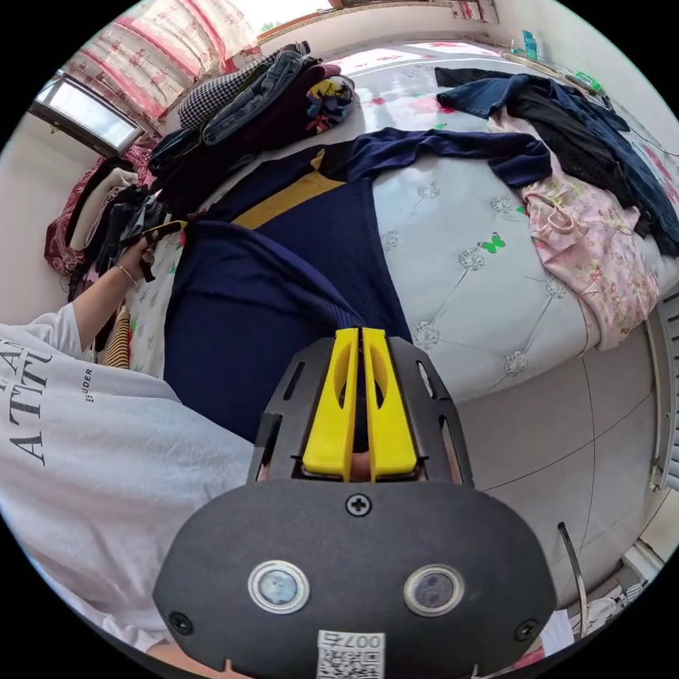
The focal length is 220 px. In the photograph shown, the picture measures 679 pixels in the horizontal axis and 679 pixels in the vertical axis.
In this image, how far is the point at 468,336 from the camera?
203mm

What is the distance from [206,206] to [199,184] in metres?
0.073

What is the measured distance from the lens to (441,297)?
0.220 m

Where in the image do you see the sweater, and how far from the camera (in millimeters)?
(287,283), 291 millimeters

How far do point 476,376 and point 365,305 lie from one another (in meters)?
0.146

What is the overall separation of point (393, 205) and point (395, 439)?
30.2 cm

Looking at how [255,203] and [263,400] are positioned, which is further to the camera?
[255,203]

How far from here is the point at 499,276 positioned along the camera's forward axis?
7.84 inches

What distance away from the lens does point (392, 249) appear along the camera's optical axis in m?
0.254

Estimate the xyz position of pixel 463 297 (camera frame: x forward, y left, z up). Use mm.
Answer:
(210, -133, 45)

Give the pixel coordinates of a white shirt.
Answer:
[70,437]

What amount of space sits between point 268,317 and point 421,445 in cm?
27.6

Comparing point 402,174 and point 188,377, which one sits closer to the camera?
point 402,174

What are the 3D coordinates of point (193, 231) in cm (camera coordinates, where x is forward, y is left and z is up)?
(41.9, 35.1, 25.4)

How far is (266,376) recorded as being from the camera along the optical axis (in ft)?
0.939

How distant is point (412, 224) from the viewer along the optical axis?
251mm

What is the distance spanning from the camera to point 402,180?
27.0 cm

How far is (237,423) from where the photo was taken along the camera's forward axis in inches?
11.72

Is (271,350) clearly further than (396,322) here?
Yes

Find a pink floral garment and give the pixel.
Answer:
(592,250)
